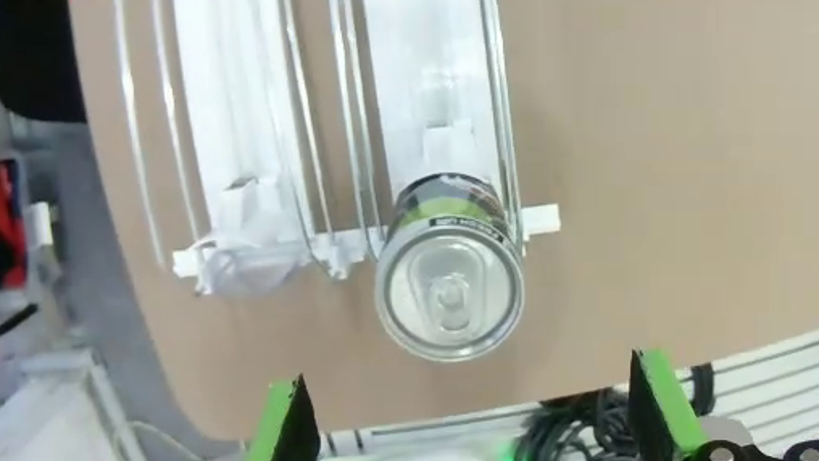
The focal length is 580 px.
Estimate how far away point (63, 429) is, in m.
1.234
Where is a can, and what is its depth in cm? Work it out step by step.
Position in the image: (448, 274)
Edges: (378, 266), (521, 266)
Size in the image = 521 - 378 = 143 px
Actual size ~ 5.1 cm
Distance from the camera = focal length * actual size / size in the image = 580 * 5.1 / 143 = 20.7 cm
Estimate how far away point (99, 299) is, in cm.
133.7
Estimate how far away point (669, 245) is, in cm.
36.2
